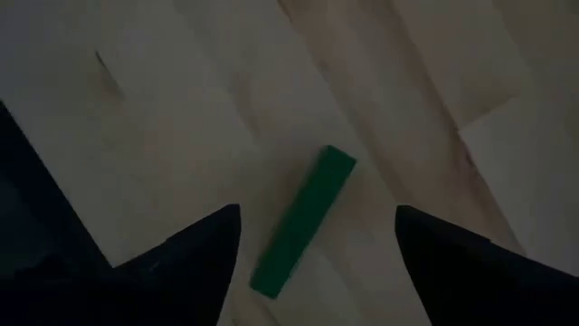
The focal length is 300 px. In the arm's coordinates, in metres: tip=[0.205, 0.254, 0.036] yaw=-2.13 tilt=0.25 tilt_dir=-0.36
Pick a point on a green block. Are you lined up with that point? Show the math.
Green block: pixel (320, 189)
Where the gripper would land: (317, 197)
Offset right in the picture ~ 0.001 m
Offset up in the picture ~ 0.003 m
Picture right, in the arm's axes = (cos(yaw), sin(yaw)) = (cos(-2.13), sin(-2.13)) = (-0.531, -0.848)
Picture up, in the arm's axes = (-sin(yaw), cos(yaw)) = (0.848, -0.531)
Move = offset right * picture right + offset up * picture up = 0.001 * (-0.531, -0.848) + 0.003 * (0.848, -0.531) = (0.002, -0.002) m
Target = tip + move = (0.205, 0.254) + (0.002, -0.002) = (0.207, 0.252) m
Length of the move = sqrt(0.002**2 + (-0.002)**2) = 0.003 m
Lined up (within 0.02 m)? 0.003 < 0.02, so yes
